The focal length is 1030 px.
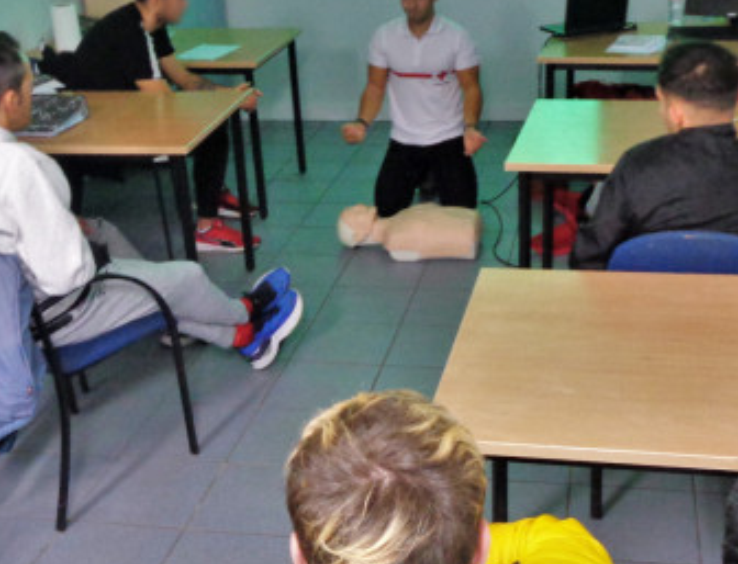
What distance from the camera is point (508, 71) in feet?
20.6

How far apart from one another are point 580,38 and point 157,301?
296 cm

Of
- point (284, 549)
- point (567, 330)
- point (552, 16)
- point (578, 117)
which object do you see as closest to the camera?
point (567, 330)

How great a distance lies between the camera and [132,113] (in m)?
3.99

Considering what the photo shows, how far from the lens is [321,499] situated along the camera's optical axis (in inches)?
39.3

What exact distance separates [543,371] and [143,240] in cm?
309

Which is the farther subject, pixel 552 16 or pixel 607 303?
pixel 552 16

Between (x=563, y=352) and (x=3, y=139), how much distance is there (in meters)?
1.57

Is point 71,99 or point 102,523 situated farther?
point 71,99

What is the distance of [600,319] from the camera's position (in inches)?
85.3

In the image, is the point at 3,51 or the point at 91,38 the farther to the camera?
the point at 91,38

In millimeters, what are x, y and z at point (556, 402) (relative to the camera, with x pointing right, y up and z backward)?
(344, -221, -1853)

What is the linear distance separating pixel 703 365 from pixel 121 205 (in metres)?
3.78

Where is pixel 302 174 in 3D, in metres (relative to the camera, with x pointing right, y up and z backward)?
(-0.35, 0.57, -5.55)

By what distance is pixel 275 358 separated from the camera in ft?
11.7

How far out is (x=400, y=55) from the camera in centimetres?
449

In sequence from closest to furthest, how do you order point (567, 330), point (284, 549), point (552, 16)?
1. point (567, 330)
2. point (284, 549)
3. point (552, 16)

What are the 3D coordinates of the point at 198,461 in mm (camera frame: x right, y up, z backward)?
(-492, -524, -3016)

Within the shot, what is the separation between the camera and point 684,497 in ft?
8.80

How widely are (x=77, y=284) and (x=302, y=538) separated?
73.7 inches

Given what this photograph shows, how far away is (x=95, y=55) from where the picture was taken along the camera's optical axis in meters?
4.42

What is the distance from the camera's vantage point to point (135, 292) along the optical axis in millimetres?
2924

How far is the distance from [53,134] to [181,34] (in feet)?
6.19
